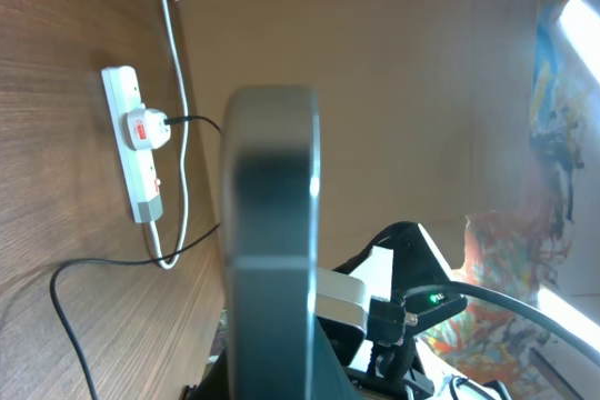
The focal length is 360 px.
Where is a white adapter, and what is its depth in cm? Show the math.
Pixel: (142, 132)
Edge pixels: (127, 66), (160, 215)
Span in the image = sqrt((160 - 127)^2 + (215 - 66)^2) = 153 px
Real span: about 20.1 cm
Depth = focal length * real span / span in the image = 360 * 20.1 / 153 = 47.3 cm
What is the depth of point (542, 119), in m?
2.308
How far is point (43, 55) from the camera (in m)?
0.333
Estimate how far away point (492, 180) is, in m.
0.880
